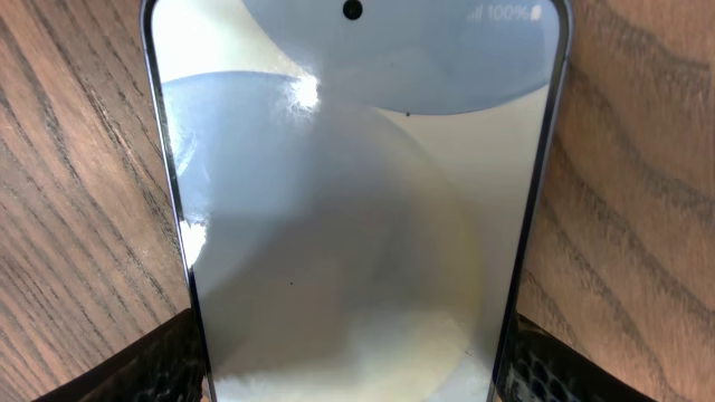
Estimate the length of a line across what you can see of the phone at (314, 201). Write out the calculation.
Physical span ≈ 7.3 cm
Edges: (173, 201), (535, 201)
Span in the image = 535 - 173 = 362 px
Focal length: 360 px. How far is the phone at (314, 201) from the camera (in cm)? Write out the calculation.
Depth = focal length · physical span / span in the image = 360 · 7.3 / 362 = 7.3 cm
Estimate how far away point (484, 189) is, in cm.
7.1
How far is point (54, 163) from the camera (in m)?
0.084
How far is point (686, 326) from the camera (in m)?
0.101
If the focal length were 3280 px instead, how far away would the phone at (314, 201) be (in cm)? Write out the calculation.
Depth = focal length · physical span / span in the image = 3280 · 7.3 / 362 = 66.1 cm
